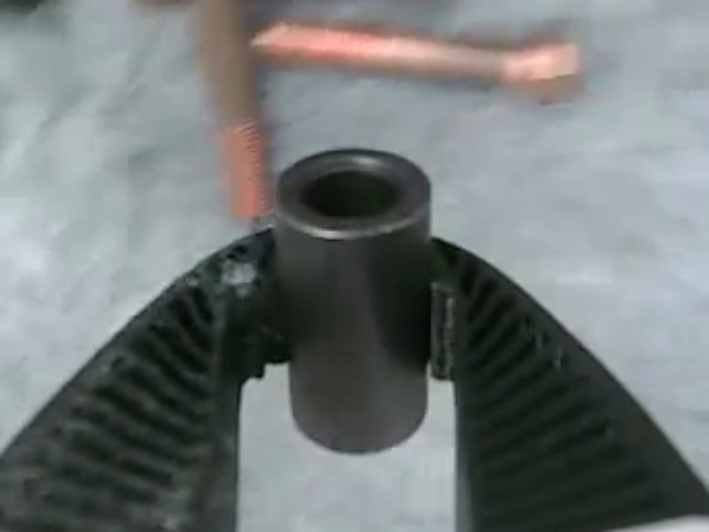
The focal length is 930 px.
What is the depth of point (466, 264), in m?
0.129
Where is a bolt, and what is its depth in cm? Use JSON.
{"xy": [541, 67], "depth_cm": 21.5}
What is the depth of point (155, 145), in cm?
23.4
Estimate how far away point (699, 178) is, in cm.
23.3
